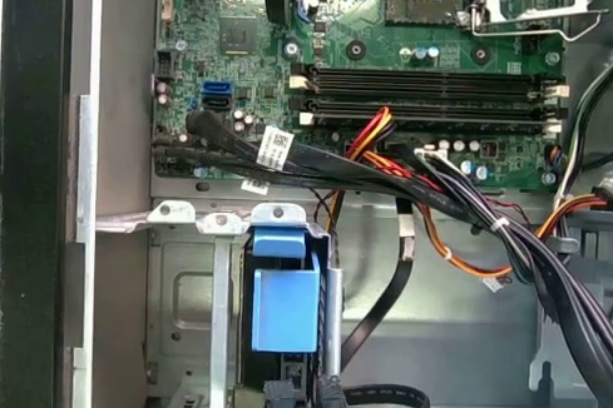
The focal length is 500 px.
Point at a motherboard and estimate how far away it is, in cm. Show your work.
Location: (314, 8)
Opposite edges: (157, 27), (562, 42)
Size in pixels = √((562 − 157)² + (42 − 27)²) = 405 px
True size ≈ 24.3 cm
Depth = focal length × true size ÷ size in pixels = 500 × 24.3 ÷ 405 = 30.0 cm
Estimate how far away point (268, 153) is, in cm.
22.8
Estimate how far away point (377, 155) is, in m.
0.255
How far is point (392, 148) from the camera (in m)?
0.271
